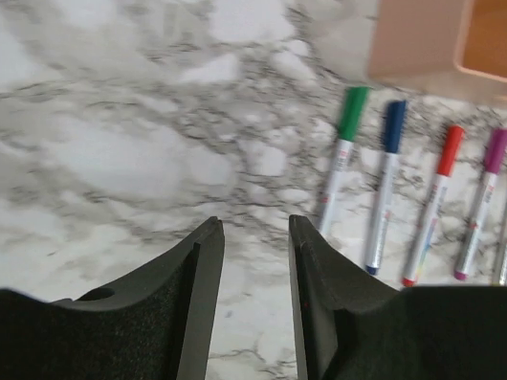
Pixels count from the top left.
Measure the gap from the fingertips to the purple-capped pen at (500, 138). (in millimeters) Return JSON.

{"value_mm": 271}

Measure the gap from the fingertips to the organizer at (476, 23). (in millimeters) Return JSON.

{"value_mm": 249}

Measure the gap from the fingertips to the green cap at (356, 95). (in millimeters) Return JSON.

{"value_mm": 159}

